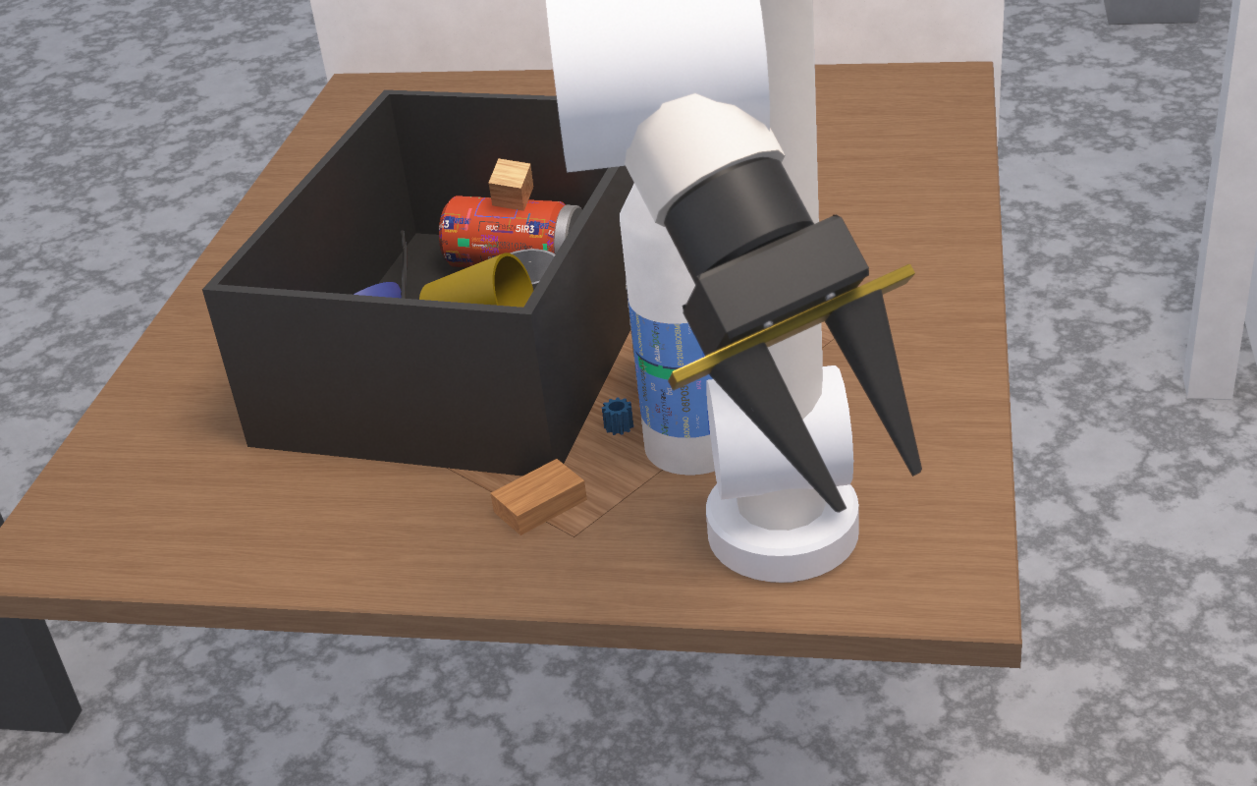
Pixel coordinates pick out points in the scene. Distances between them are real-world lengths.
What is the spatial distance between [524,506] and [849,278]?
61.7 centimetres

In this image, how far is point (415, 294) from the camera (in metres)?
1.65

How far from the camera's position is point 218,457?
1455mm

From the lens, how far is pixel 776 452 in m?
1.19

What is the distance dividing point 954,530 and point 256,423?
0.63m

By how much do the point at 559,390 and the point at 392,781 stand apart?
111.2cm

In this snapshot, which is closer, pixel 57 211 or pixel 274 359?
pixel 274 359

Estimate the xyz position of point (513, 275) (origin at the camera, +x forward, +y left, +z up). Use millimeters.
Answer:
(1443, 105, 106)

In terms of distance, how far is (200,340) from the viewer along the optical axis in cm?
162.4

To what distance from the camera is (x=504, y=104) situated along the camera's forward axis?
163.2 cm

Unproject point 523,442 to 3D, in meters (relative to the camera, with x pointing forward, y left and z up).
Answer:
(1.365, 0.090, -0.043)

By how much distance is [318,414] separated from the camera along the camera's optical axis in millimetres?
1413

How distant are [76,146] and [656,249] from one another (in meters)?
3.32

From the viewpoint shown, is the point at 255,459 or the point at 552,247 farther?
the point at 552,247

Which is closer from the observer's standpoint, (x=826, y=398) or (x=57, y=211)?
(x=826, y=398)

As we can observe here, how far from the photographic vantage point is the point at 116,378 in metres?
1.58

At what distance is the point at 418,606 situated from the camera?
1.26 metres

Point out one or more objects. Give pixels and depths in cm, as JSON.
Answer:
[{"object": "cube", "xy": [511, 185], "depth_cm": 160.0}, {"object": "jar", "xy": [501, 228], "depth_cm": 162.3}]
